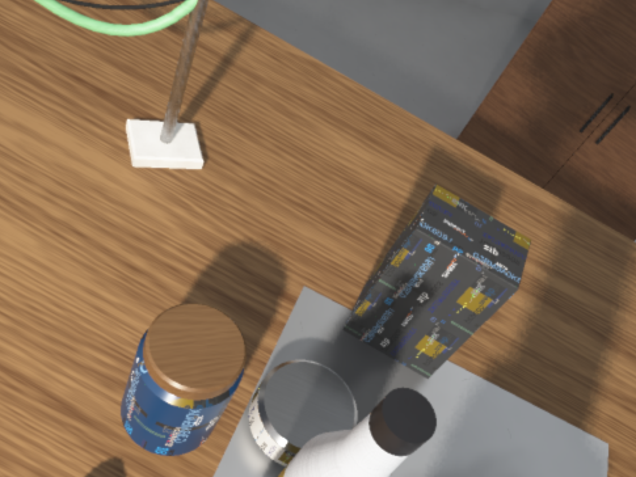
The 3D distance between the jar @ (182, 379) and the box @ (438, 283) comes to 22.9 centimetres.
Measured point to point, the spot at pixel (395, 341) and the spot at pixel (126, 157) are 31.8 centimetres apart.
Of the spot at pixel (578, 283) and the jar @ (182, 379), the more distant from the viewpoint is the spot at pixel (578, 283).
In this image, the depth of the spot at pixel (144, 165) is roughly 69.0 centimetres.
